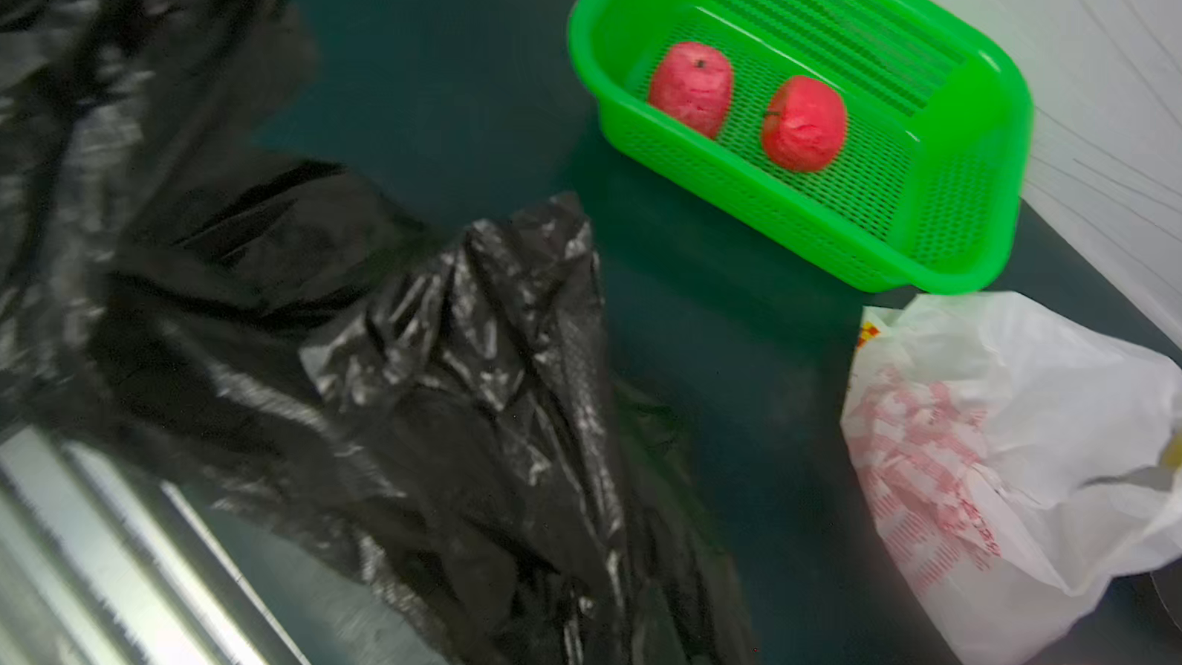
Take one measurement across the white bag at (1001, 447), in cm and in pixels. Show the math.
Actual size ≈ 25.2 cm
Opposite edges: (877, 529), (1148, 351)
Apparent size = √((1148 - 877)² + (529 - 351)²) = 324 px
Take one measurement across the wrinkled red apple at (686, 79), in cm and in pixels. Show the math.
Actual size ≈ 6.8 cm
Opposite edges: (660, 64), (730, 103)
Apparent size = √((730 - 660)² + (103 - 64)²) = 80 px
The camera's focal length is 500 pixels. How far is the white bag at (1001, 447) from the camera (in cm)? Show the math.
Distance from the camera = focal length · actual size / apparent size = 500 · 25.2 / 324 = 38.9 cm
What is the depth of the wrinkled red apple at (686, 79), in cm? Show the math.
Distance from the camera = focal length · actual size / apparent size = 500 · 6.8 / 80 = 42.5 cm
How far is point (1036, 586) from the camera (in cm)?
34.6
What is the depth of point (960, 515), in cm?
34.5
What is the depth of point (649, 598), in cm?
9.0
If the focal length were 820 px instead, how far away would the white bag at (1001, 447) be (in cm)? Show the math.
Distance from the camera = focal length · actual size / apparent size = 820 · 25.2 / 324 = 63.8 cm
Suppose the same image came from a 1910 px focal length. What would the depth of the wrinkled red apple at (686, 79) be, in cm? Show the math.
Distance from the camera = focal length · actual size / apparent size = 1910 · 6.8 / 80 = 162.3 cm
